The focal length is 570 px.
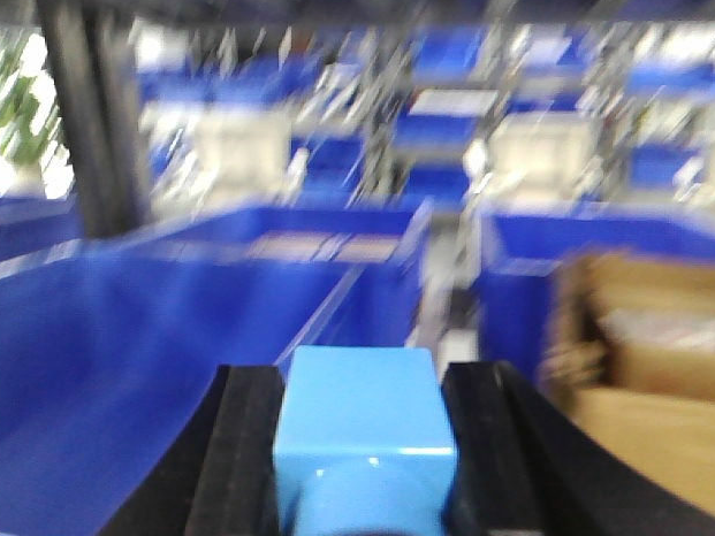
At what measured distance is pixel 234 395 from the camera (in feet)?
0.344

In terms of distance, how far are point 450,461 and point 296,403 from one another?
0.028 meters

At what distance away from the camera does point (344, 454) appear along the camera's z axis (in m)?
0.092

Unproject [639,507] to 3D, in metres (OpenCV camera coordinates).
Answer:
(0.035, 0.030, 0.073)

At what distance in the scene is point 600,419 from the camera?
27.6 cm

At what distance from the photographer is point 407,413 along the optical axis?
0.329 feet

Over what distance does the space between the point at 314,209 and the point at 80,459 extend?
2.091 ft

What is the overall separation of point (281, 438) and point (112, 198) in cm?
88.0

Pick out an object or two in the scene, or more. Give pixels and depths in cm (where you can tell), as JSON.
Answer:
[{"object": "brown cardboard box", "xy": [648, 374]}, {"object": "light blue plastic block", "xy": [363, 408], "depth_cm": 10.2}]

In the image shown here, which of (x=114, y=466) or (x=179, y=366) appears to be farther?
(x=179, y=366)

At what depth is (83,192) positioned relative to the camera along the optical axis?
2.830ft

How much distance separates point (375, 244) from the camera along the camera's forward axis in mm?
1060

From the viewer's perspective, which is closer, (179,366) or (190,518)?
(190,518)

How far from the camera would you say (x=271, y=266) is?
0.641m

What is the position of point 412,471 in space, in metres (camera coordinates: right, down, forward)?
(0.009, 0.032, 0.091)

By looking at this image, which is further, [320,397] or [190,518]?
[320,397]

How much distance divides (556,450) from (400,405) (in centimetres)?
2.7

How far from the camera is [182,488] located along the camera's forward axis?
82 mm
